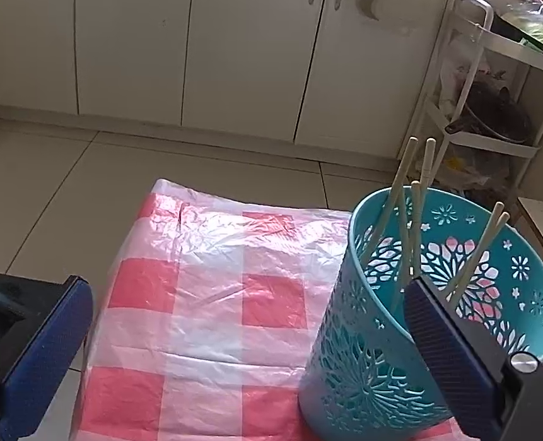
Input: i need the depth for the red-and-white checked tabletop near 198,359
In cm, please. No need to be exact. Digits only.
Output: 28
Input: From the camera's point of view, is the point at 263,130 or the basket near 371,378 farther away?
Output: point at 263,130
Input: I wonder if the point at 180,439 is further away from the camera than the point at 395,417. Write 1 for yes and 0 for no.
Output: 1
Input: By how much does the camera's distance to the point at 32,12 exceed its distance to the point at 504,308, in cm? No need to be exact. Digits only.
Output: 70
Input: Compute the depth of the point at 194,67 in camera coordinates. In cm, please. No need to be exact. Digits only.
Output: 107
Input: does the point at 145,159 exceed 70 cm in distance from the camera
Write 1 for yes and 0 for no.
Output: 1
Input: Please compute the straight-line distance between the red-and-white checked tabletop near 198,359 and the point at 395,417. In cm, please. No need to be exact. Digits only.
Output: 15
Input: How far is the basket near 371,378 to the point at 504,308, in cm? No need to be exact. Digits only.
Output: 10
